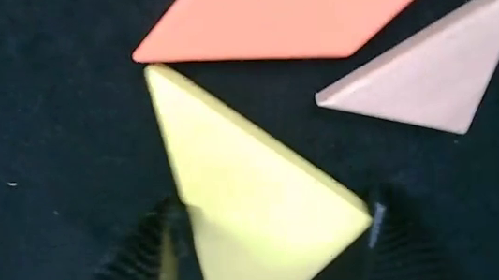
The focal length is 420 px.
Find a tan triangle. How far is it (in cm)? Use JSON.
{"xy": [429, 81], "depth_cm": 9.4}
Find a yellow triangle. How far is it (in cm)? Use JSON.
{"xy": [272, 219], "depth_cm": 11.0}
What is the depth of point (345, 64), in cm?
9.8
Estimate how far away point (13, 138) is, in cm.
11.2
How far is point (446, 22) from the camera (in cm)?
9.1
